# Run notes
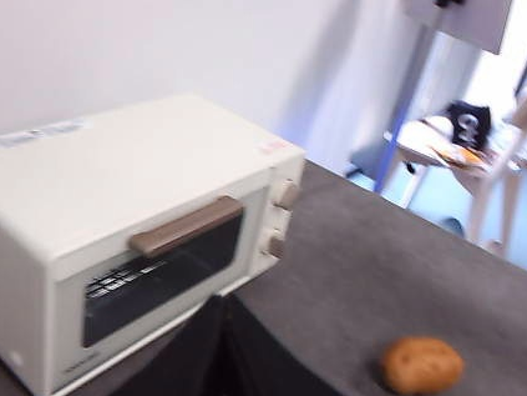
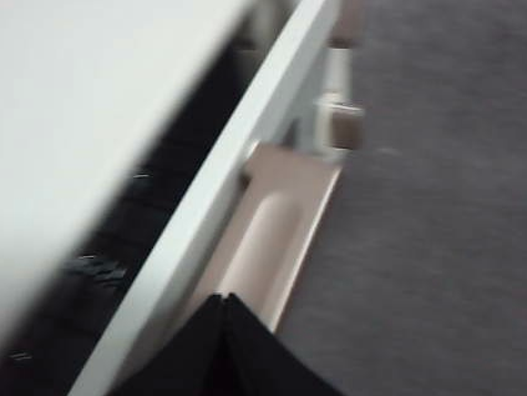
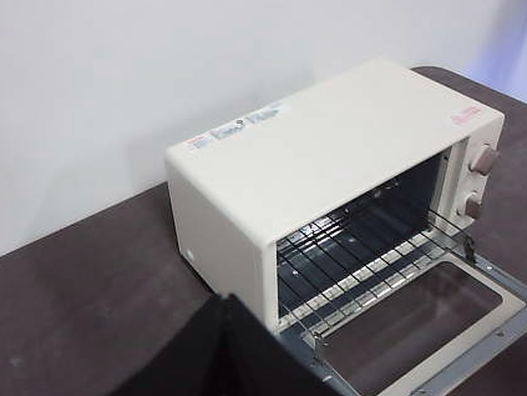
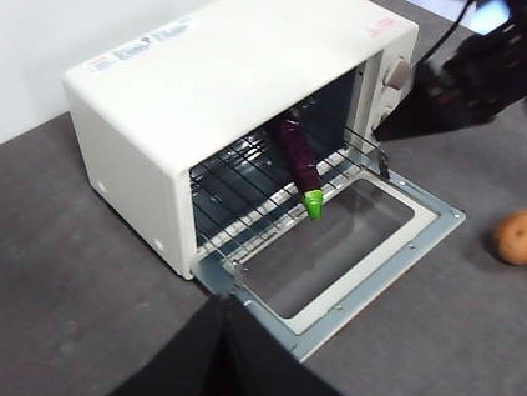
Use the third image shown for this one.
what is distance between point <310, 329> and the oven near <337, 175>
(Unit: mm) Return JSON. {"result_mm": 184}
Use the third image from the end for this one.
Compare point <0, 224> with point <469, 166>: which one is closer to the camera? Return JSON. {"result": "point <0, 224>"}
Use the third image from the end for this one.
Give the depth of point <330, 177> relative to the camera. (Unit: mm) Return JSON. {"result_mm": 160}
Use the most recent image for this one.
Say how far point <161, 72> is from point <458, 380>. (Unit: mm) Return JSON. {"result_mm": 444}
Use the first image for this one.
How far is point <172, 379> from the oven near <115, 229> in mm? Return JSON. {"result_mm": 410}
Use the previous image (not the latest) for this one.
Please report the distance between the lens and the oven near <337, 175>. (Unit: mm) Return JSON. {"result_mm": 617}
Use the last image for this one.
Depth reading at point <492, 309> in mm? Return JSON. {"result_mm": 654}
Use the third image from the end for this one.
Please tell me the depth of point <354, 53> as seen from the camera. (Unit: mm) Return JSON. {"result_mm": 481}
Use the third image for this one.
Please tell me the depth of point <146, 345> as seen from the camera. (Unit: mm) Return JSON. {"result_mm": 703}
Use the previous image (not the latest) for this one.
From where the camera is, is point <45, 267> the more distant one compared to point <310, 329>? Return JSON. {"result": true}
